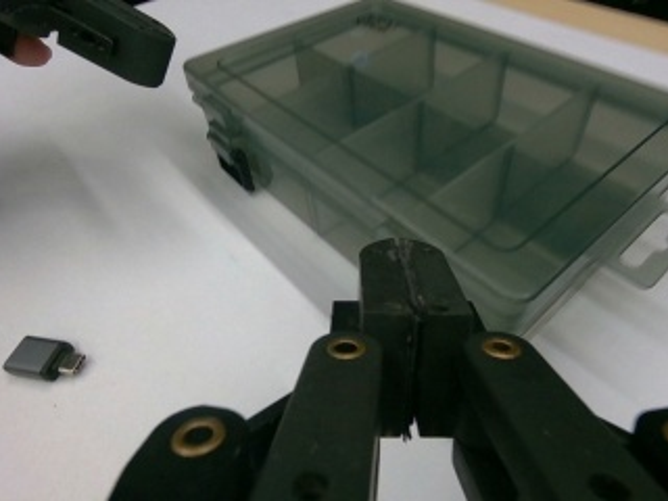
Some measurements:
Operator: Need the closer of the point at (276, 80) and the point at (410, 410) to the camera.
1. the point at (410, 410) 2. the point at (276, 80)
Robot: 1
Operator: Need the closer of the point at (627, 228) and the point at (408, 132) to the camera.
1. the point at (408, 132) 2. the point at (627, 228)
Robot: 2
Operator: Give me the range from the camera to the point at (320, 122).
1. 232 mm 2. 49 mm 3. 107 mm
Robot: 1
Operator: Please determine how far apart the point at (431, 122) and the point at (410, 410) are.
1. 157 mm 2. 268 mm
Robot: 1
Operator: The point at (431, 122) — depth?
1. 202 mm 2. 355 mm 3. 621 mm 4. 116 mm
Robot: 1
